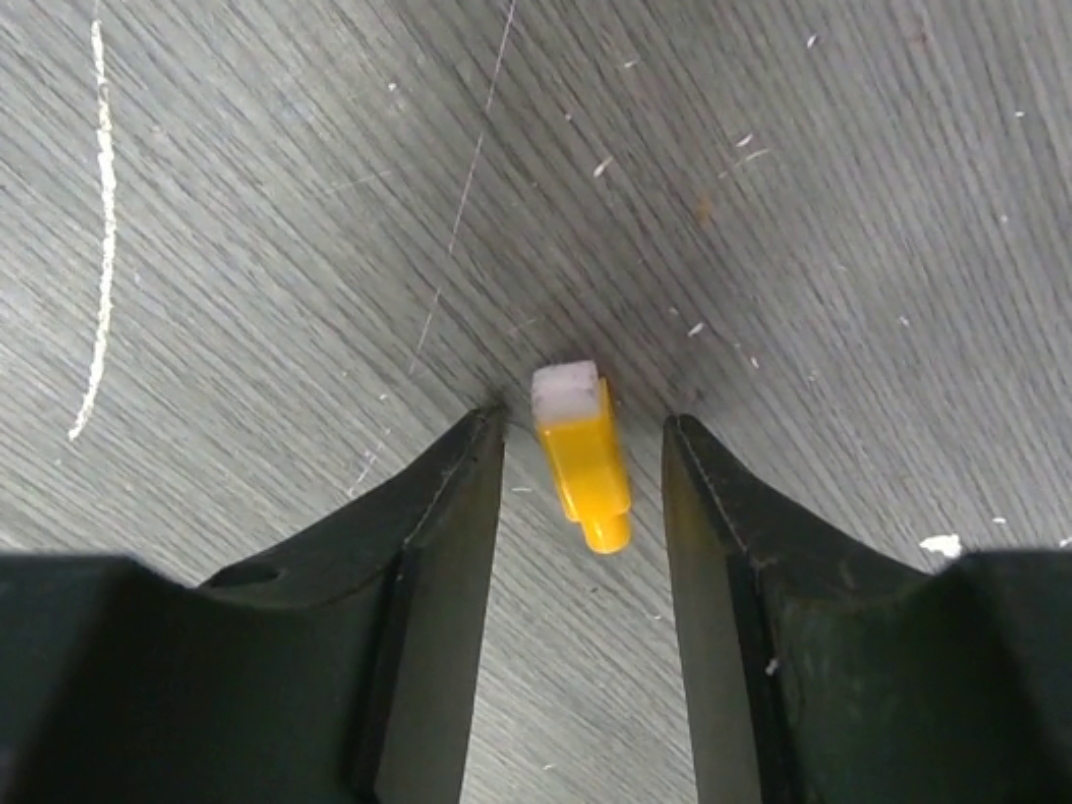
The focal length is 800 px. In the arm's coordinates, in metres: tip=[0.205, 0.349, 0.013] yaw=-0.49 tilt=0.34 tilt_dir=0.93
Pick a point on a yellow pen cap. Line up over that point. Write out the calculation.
Yellow pen cap: at (580, 454)
Spot straight below the gripper: (579, 424)
Offset right in the image ≈ 0.000 m
Offset up in the image ≈ 0.001 m
Image right, in the arm's axes = (cos(yaw), sin(yaw)) = (cos(-0.49), sin(-0.49)) = (0.882, -0.471)
Image up, in the arm's axes = (-sin(yaw), cos(yaw)) = (0.471, 0.882)
Move = offset right × image right + offset up × image up = 0.000 × (0.882, -0.471) + 0.001 × (0.471, 0.882) = (0.000, 0.001) m
Goal = tip + move = (0.205, 0.349) + (0.000, 0.001) = (0.205, 0.350) m
Distance to move = √(0.000² + 0.001²) = 0.001 m
Lined up to begin with (within 0.02 m)? 0.001 < 0.02, so yes
